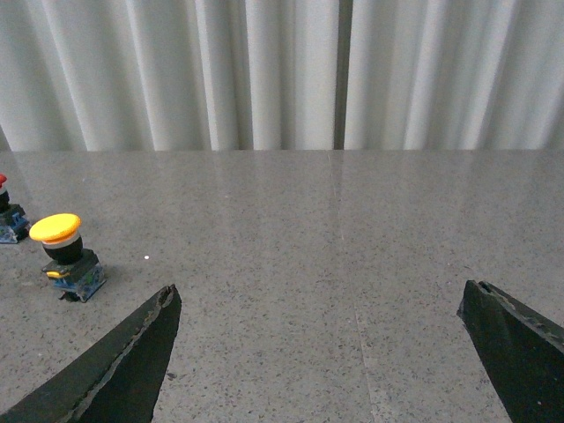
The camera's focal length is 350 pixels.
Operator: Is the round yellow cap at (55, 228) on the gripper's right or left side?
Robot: Left
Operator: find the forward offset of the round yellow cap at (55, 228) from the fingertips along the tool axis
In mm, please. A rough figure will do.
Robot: 174 mm
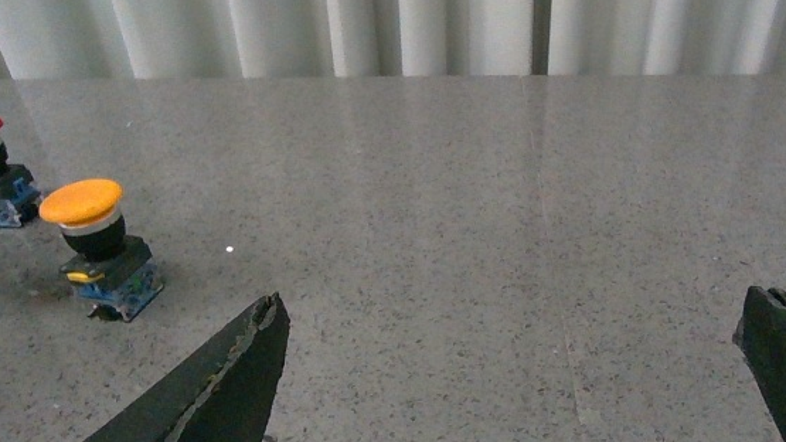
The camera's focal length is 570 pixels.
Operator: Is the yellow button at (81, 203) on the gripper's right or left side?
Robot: Left
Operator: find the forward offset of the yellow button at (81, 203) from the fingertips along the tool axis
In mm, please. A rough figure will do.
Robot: 174 mm
